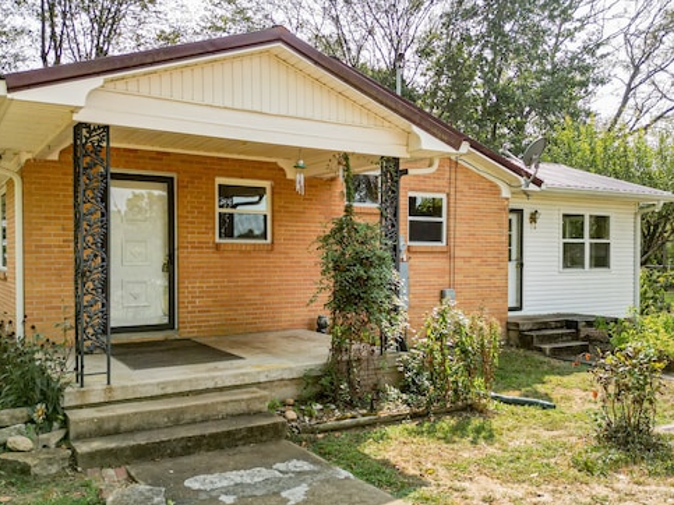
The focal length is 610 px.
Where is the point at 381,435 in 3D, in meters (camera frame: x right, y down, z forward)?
(0.43, 1.76, 5.76)

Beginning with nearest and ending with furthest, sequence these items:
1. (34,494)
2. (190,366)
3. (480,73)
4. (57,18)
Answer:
(34,494) → (190,366) → (57,18) → (480,73)

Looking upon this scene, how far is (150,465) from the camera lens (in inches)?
186

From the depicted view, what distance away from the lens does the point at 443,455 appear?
5.22 metres

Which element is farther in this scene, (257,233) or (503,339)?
(503,339)

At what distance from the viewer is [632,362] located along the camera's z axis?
5394 mm

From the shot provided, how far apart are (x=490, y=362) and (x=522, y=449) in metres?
1.57

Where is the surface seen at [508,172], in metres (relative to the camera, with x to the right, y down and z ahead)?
(3.13, -1.45, 11.28)

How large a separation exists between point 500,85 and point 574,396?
1848 cm

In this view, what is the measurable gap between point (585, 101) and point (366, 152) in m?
22.8

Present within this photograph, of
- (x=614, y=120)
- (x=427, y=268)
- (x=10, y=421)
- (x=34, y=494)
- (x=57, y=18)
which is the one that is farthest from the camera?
(x=614, y=120)

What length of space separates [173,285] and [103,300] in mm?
2905

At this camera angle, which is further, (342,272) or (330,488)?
(342,272)

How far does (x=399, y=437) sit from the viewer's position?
5.73 m

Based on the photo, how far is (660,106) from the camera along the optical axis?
30264 millimetres

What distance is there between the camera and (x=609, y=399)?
5.46m

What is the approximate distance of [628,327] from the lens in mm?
9778

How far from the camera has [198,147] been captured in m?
7.98

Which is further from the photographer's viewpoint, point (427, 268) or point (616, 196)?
point (616, 196)

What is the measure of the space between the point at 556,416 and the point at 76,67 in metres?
5.77

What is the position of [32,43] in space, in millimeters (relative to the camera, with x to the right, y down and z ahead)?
(-9383, -6420, 18767)

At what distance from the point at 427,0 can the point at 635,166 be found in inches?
398

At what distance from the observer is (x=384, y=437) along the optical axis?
18.8 ft
